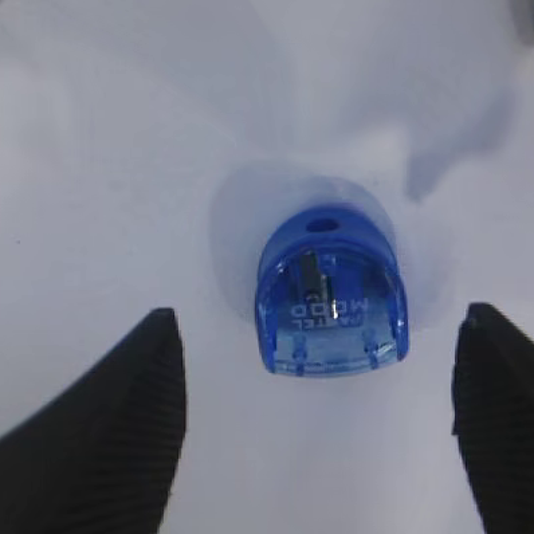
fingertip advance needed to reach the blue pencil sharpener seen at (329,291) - 1 inch
